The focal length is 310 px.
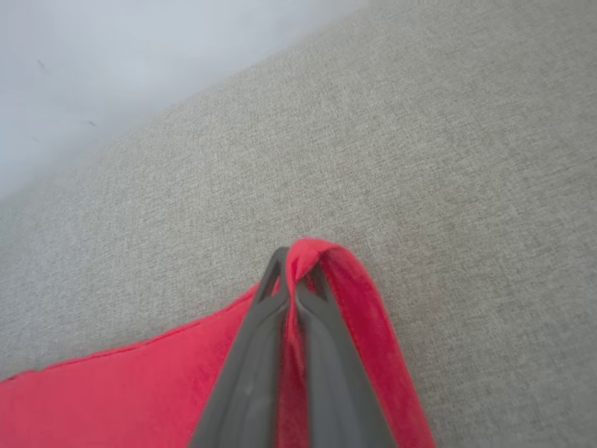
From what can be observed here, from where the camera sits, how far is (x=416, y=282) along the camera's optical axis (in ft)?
0.40

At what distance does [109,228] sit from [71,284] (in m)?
0.04

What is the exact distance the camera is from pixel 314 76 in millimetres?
182

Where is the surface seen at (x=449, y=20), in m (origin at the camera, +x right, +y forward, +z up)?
(0.084, 0.165, 0.113)

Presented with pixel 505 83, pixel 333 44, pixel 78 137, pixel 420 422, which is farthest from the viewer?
pixel 78 137

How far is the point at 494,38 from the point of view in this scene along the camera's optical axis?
151 mm

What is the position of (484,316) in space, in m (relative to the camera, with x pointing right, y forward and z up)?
(0.068, 0.109, -0.034)

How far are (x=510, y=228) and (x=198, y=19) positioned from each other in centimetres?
37.9

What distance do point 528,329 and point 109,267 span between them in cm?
20.4

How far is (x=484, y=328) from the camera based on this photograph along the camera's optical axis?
0.11 m

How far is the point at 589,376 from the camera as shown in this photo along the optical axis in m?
0.09

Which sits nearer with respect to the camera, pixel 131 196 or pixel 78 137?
pixel 131 196

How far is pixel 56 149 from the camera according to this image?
19.62 inches

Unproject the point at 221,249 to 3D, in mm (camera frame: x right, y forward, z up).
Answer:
(-39, 156, -13)

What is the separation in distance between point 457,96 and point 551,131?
0.142ft

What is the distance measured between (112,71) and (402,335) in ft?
1.49

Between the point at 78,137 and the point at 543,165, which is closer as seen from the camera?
the point at 543,165

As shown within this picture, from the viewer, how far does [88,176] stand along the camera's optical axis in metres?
0.22

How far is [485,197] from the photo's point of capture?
0.407ft

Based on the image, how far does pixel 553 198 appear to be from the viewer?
0.380 ft

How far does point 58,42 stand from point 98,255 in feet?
1.01

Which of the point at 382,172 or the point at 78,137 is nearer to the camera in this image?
the point at 382,172

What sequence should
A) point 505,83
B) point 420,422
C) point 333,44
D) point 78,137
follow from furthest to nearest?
1. point 78,137
2. point 333,44
3. point 505,83
4. point 420,422
